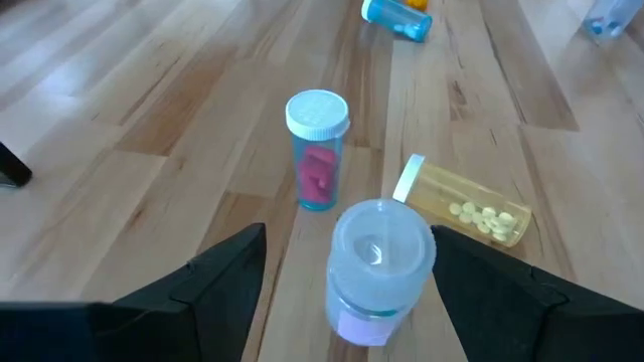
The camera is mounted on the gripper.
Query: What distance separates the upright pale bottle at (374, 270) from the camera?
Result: approximately 3.7 inches
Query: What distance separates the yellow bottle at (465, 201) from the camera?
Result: approximately 6.7 inches
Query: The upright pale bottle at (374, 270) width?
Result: approximately 1.2 inches
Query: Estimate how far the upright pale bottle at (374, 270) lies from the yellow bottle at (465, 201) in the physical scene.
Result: approximately 3.8 inches
